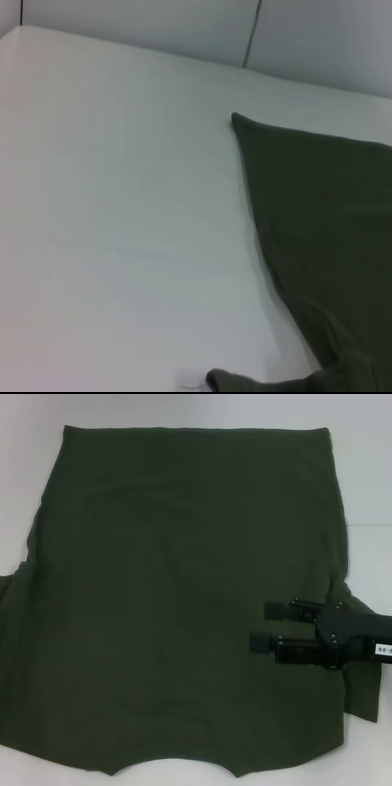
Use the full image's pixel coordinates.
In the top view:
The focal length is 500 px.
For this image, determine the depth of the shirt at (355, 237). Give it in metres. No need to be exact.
0.41
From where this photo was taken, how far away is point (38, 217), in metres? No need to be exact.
0.35
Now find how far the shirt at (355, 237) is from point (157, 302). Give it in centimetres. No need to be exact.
20
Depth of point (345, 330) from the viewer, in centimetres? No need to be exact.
30
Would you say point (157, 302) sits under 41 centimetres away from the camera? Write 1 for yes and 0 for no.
1
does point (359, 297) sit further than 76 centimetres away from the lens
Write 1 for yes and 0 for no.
0
